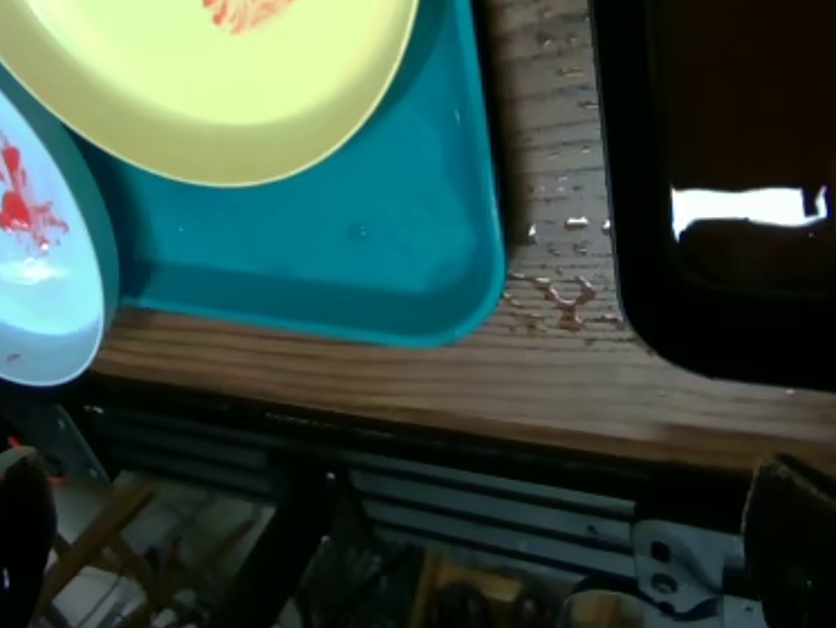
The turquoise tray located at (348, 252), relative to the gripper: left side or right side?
left
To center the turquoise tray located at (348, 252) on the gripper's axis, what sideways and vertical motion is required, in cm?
1.9 cm to the left, then 5.2 cm down
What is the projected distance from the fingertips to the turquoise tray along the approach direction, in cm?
about 17.2 cm
